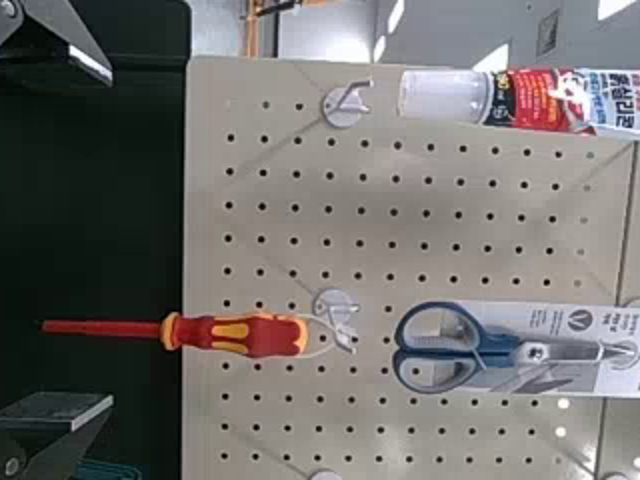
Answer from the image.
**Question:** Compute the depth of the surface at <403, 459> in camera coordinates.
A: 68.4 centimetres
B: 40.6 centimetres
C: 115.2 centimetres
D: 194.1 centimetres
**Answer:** B

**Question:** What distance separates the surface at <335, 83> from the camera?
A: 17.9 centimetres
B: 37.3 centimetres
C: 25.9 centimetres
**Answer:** B

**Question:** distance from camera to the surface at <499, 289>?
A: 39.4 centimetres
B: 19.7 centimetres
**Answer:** A

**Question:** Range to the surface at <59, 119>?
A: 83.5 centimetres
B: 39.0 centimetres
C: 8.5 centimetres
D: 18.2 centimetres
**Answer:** B

